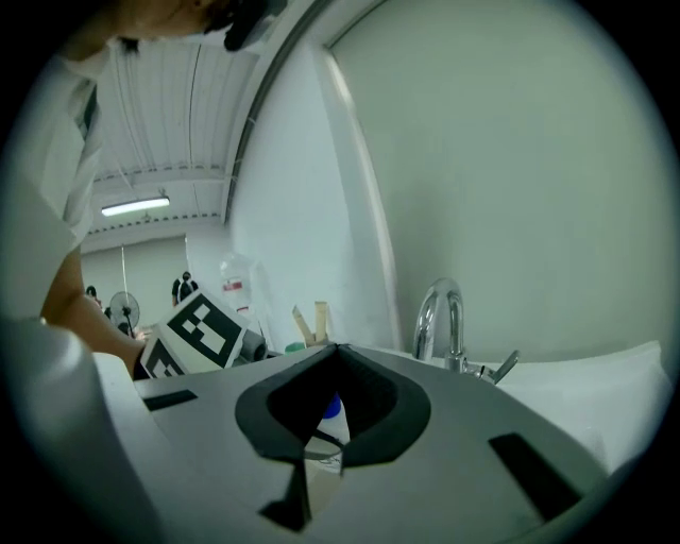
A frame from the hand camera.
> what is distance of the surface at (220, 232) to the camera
It's roughly 3.00 metres from the lens.
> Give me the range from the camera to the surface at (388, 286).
The depth is 0.55 metres.
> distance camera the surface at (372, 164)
0.54 metres from the camera.
